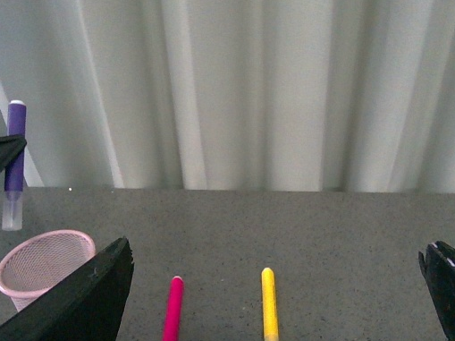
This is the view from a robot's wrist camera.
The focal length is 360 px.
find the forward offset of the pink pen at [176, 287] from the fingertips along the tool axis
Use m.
0.236 m

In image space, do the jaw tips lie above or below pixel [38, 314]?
above

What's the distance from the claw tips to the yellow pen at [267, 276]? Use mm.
369 mm

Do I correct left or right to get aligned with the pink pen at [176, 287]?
left

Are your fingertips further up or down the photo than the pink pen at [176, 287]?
up

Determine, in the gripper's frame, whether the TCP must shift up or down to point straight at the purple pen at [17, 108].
down

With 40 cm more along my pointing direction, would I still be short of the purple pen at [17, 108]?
no

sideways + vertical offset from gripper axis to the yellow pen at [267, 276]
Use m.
0.022 m to the right, 0.272 m down

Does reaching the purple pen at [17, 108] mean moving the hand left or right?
left

